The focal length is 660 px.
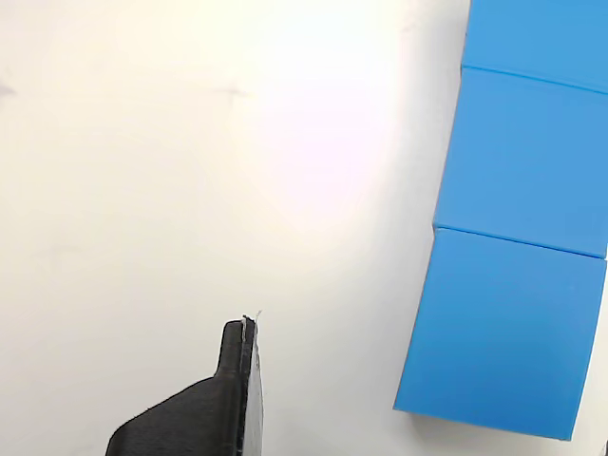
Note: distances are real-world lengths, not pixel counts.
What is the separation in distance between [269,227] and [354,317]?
4.6 centimetres

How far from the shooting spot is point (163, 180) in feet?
0.84

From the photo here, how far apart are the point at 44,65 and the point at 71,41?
18 millimetres

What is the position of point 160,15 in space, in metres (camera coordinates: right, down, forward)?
(-0.075, -0.100, 0.280)

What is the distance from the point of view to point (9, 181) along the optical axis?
0.891ft

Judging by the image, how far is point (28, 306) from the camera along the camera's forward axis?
253 millimetres

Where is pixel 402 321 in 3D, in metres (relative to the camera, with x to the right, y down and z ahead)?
(0.028, 0.032, 0.226)

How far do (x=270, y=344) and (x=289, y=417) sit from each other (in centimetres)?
2.7

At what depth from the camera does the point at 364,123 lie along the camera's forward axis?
0.813ft

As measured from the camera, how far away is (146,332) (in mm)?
240

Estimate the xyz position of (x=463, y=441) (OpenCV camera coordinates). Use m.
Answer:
(0.049, 0.073, 0.212)

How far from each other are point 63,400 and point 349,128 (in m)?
0.16

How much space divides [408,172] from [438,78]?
0.137 ft

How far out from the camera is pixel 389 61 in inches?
9.99

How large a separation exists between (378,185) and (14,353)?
0.17 metres

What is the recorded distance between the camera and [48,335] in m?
0.25

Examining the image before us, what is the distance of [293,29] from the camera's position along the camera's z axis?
0.27 metres

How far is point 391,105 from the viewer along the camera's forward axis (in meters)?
0.25
